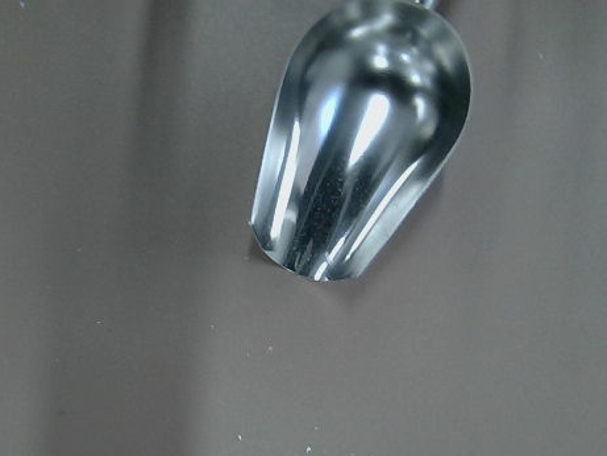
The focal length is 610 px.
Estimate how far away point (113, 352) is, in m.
0.357
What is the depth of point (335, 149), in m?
0.327
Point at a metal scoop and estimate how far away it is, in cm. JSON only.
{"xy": [373, 99], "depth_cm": 32.4}
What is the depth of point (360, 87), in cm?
32.3
